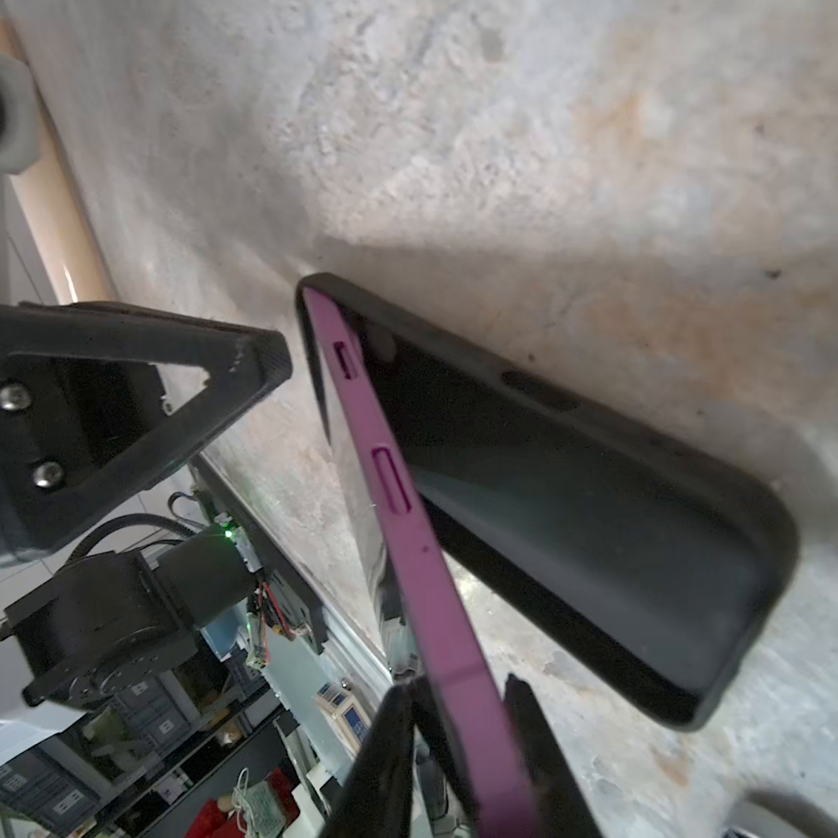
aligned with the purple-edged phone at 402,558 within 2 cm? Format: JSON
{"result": false}

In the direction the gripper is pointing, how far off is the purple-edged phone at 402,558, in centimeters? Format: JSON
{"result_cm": 0.5}

